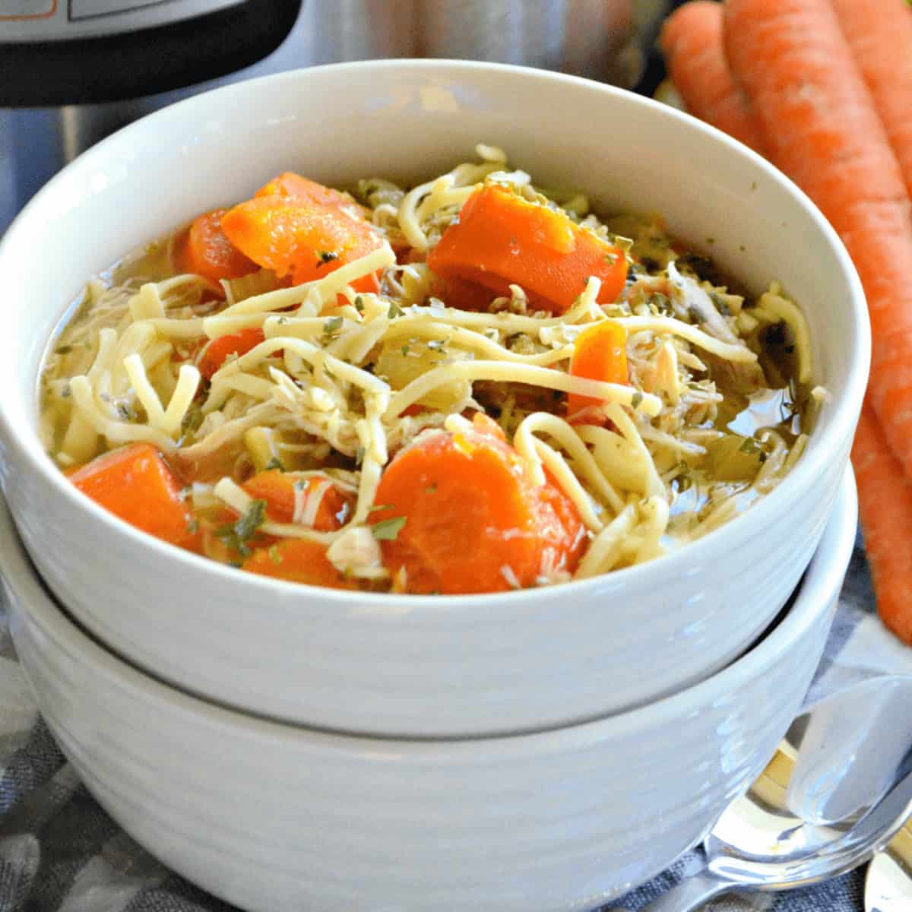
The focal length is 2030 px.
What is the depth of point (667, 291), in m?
0.361
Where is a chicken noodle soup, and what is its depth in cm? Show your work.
Pixel: (424, 387)
Endpoints: (41, 381), (818, 392)
Size in the image = √((818 - 41)² + (392 - 381)²) = 777 px
Physical size ≈ 12.8 cm
Depth = focal length × physical size / size in the image = 2030 × 12.8 / 777 = 33.4 cm
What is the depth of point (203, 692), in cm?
29.1
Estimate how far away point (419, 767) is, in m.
0.285
